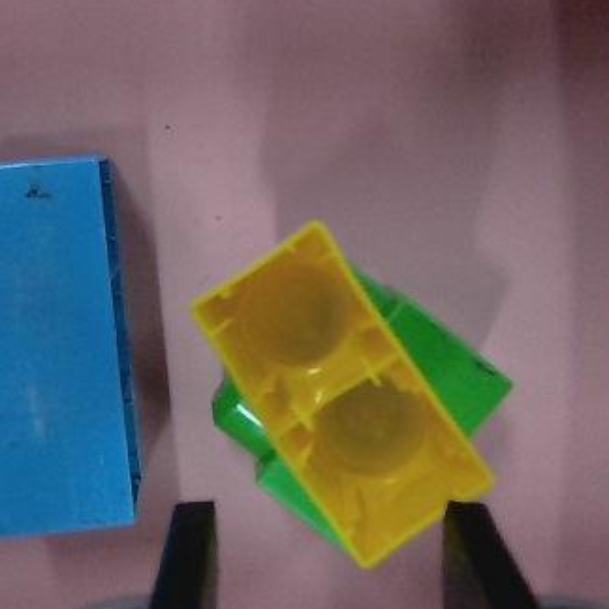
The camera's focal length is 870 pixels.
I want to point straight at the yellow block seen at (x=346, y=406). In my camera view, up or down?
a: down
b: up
b: up
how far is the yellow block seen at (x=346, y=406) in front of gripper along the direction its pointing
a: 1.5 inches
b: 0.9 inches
a: 1.5 inches
